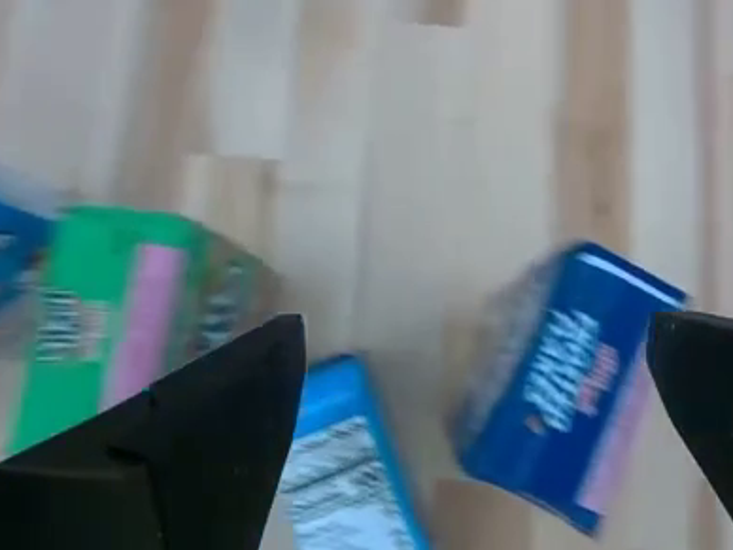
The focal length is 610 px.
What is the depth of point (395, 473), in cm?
20.5
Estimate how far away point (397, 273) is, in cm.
30.1
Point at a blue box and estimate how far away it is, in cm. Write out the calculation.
Location: (567, 384)
Edge pixels: (518, 496), (607, 249)
Span in the image = sqrt((607 - 518)^2 + (496 - 249)^2) = 263 px
Physical span: about 7.3 cm
Depth = focal length * physical span / span in the image = 610 * 7.3 / 263 = 16.9 cm
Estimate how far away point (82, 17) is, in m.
0.324
